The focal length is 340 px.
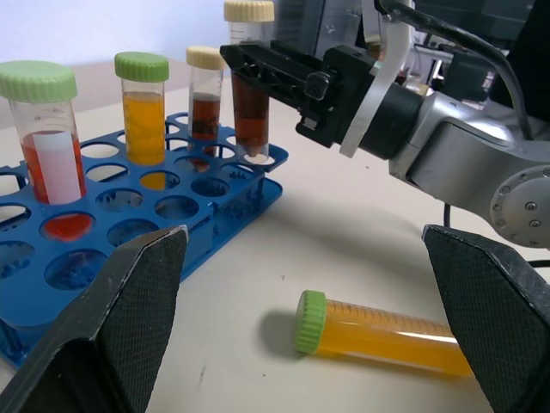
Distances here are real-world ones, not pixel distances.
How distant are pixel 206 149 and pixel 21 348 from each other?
0.646 ft

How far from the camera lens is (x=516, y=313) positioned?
6.2cm

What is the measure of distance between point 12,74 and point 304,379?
0.707 ft

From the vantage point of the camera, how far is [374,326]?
186mm

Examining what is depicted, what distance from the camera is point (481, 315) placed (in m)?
0.073

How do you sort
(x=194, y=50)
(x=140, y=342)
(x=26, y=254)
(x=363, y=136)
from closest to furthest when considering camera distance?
(x=140, y=342)
(x=26, y=254)
(x=363, y=136)
(x=194, y=50)

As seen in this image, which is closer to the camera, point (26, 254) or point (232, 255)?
point (26, 254)

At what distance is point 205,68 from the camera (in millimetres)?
281

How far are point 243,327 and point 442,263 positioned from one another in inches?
5.68

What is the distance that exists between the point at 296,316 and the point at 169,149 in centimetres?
20.5

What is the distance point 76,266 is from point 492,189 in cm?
24.6

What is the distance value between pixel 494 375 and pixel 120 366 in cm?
7.4

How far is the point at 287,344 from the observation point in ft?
0.658

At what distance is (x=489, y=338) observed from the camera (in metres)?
0.071

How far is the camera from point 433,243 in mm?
96

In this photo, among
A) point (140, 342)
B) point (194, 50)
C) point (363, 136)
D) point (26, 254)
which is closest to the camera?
point (140, 342)

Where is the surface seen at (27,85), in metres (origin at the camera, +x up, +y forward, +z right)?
(0.060, 0.166, -0.123)

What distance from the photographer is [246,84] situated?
24.7cm

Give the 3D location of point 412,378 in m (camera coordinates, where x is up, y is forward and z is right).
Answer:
(-0.099, 0.194, 0.079)

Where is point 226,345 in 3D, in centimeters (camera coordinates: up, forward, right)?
(-7.9, 19.4, -2.8)

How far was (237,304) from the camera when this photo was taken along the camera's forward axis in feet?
0.723

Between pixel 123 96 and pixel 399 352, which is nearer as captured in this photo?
pixel 399 352
